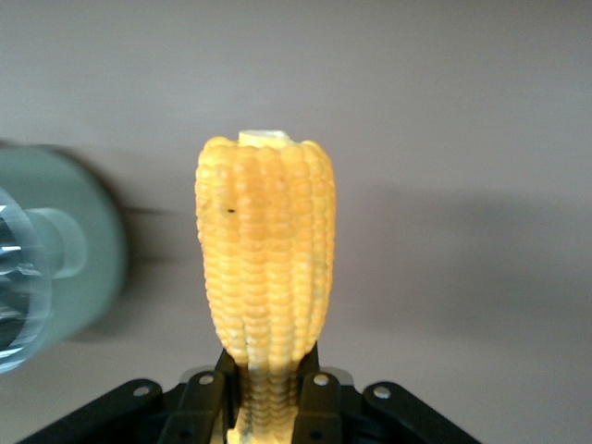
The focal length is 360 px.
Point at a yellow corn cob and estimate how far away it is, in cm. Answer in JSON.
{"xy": [264, 185], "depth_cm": 10.1}
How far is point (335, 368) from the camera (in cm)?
43.6
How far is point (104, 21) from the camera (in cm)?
40.9
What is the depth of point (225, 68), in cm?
39.7
